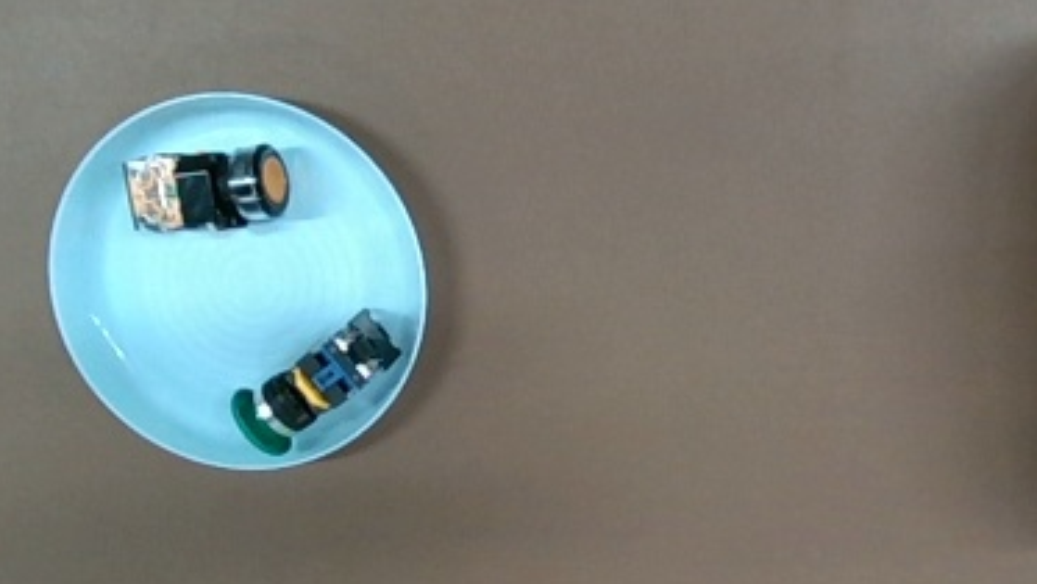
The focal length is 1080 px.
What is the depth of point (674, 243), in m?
0.525
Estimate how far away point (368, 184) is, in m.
0.519
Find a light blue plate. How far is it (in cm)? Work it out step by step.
Position in the image: (179, 321)
Opposite edges: (99, 142), (376, 419)
Apparent span = sqrt((376 - 99)^2 + (419 - 142)^2) = 392 px
Actual span: about 18.4 cm
Depth = focal length * actual span / apparent span = 1080 * 18.4 / 392 = 50.7 cm
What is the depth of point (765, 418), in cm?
54.1
